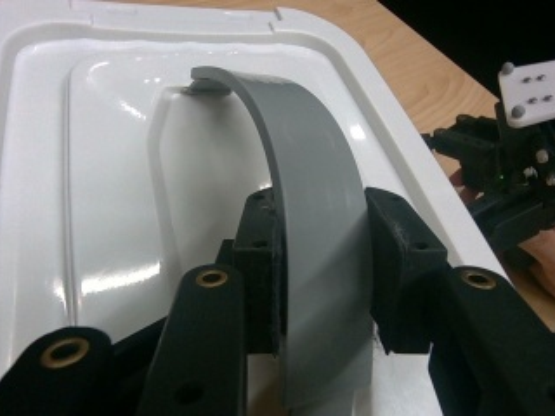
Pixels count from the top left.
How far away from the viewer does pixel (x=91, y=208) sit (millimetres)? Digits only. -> 130
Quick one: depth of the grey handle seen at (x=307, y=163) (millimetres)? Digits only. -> 90
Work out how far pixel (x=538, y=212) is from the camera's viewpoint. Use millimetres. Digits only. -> 221
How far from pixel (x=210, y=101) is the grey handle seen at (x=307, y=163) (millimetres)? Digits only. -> 108
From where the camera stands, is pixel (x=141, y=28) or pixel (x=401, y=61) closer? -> pixel (x=141, y=28)
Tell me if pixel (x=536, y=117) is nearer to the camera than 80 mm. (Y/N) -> N.
